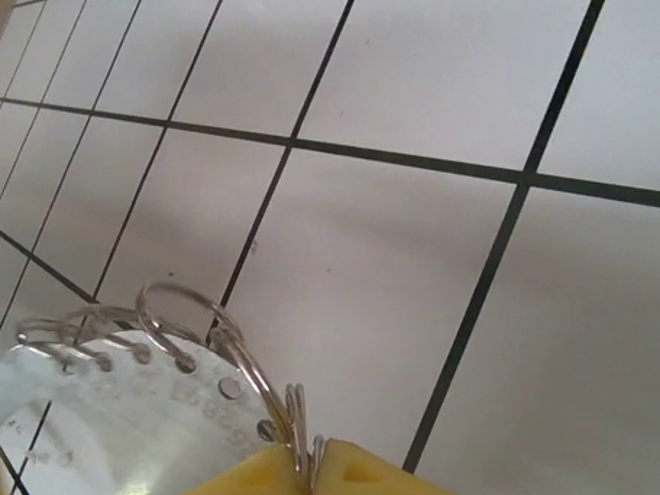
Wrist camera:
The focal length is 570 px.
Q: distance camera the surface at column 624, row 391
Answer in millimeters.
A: about 129 millimeters
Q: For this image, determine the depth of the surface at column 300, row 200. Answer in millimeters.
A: about 216 millimeters
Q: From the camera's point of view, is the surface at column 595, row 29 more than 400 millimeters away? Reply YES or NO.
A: NO
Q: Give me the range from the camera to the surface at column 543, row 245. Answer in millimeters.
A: about 152 millimeters
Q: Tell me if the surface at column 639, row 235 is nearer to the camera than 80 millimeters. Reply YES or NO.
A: NO
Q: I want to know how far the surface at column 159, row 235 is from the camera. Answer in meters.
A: about 0.269 meters
